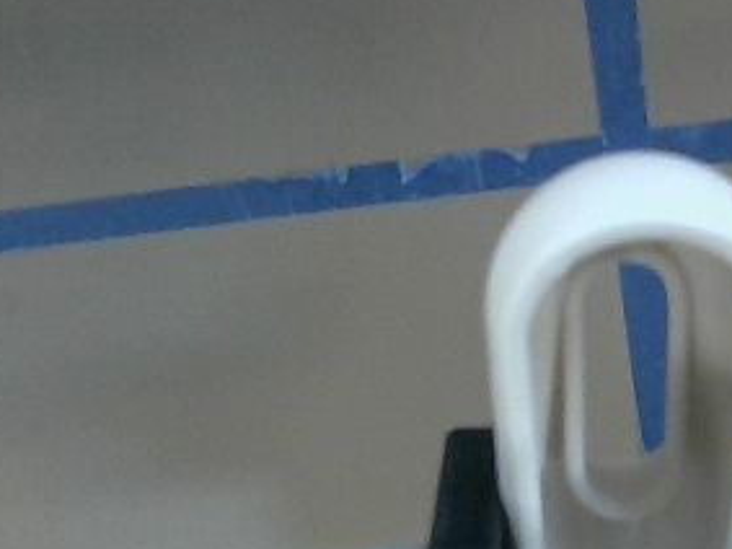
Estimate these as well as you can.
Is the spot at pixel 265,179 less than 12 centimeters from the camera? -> No.
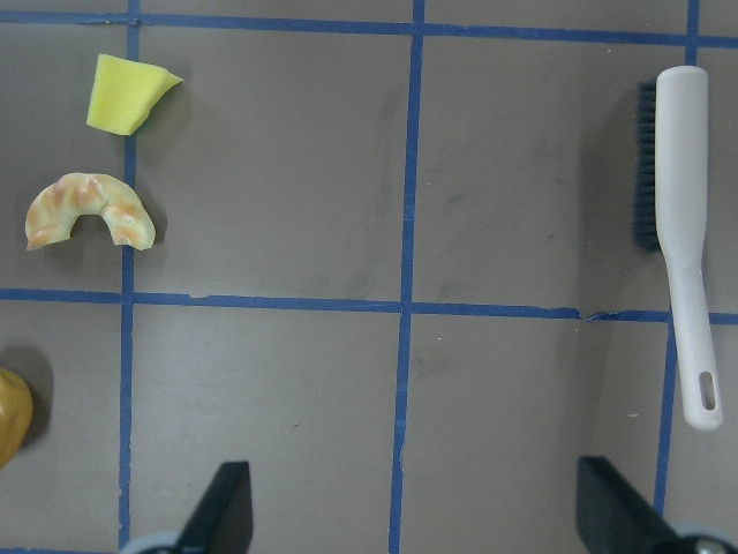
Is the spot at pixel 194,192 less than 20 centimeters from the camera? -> No.
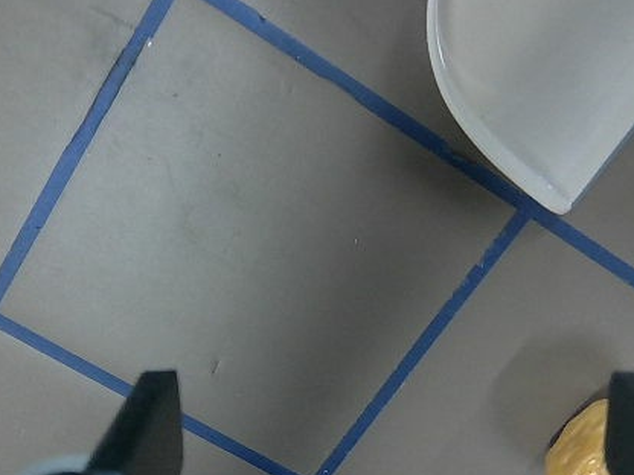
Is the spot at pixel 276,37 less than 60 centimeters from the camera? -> Yes.
